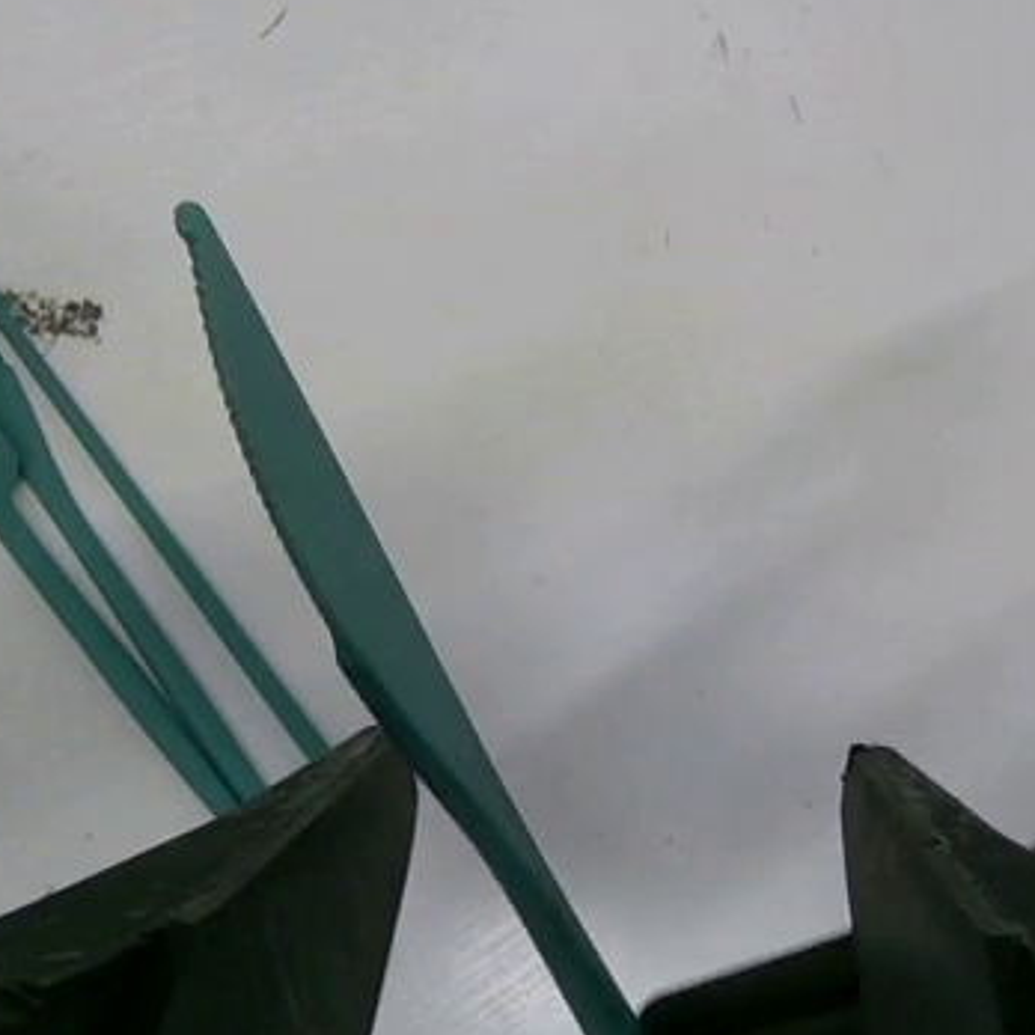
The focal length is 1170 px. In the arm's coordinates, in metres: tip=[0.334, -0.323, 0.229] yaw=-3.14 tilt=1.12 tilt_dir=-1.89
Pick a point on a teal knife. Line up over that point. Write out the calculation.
Teal knife: pixel (468, 774)
Spot straight below the gripper: (231, 773)
Error right in the image ≈ -0.025 m (measured in the arm's xy plane; from this camera angle, the point appears right of the landing spot)
Error up in the image ≈ -0.002 m
Image right, in the arm's axes = (cos(yaw), sin(yaw)) = (cos(-3.14), sin(-3.14)) = (-1.000, -0.002)
Image up, in the arm's axes = (-sin(yaw), cos(yaw)) = (0.002, -1.000)
Move = error right × image right + error up × image up = -0.025 × (-1.000, -0.002) + (-0.002) × (0.002, -1.000) = (0.025, 0.002) m
Goal = tip + move = (0.334, -0.323) + (0.025, 0.002) = (0.359, -0.321) m
Length of the move = √(0.025² + 0.002²) = 0.025 m
Lined up to begin with (within 0.02 m)? 0.025 ≥ 0.02, so no
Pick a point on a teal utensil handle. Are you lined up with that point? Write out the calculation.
Teal utensil handle: pixel (182, 566)
Spot straight below the gripper: (231, 773)
Error right in the image ≈ -0.018 m
Error up in the image ≈ 0.056 m
Image right, in the arm's axes = (cos(yaw), sin(yaw)) = (cos(-3.14), sin(-3.14)) = (-1.000, -0.002)
Image up, in the arm's axes = (-sin(yaw), cos(yaw)) = (0.002, -1.000)
Move = error right × image right + error up × image up = -0.018 × (-1.000, -0.002) + 0.056 × (0.002, -1.000) = (0.018, -0.056) m
Goal = tip + move = (0.334, -0.323) + (0.018, -0.056) = (0.352, -0.379) m
Length of the move = √(0.018² + (-0.056)²) = 0.059 m
Lined up (within 0.02 m)? 0.059 ≥ 0.02, so no
